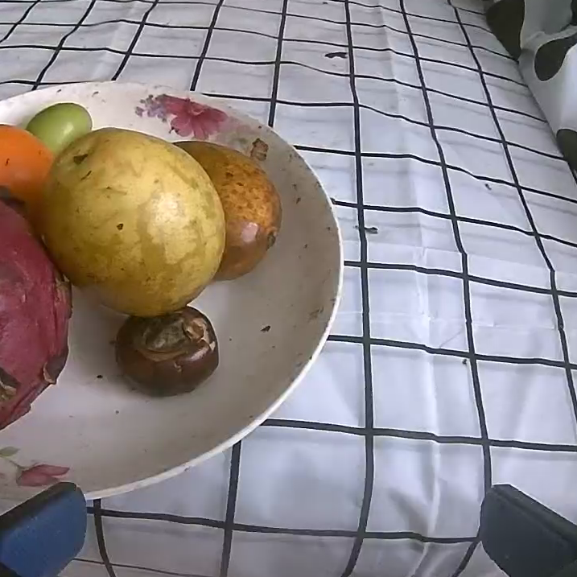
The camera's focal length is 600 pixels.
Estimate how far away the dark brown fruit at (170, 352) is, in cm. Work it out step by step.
True span: about 3.4 cm
Edges: (117, 364), (217, 343)
Span in the image = sqrt((217 - 117)^2 + (364 - 343)^2) = 102 px
Distance = focal length * true span / span in the image = 600 * 3.4 / 102 = 20.0 cm
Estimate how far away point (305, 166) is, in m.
0.241
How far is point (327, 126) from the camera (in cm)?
31.4
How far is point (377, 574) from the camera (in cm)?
21.7
